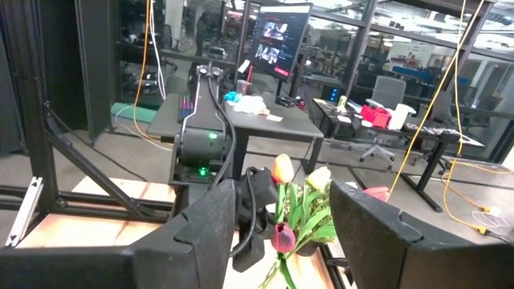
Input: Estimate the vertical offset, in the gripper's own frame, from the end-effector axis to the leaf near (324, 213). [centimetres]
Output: down 24.3 centimetres
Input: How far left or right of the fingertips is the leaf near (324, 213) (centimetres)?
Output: right 10.8 centimetres
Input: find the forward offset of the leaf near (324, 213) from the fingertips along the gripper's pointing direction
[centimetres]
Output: 32.8 centimetres
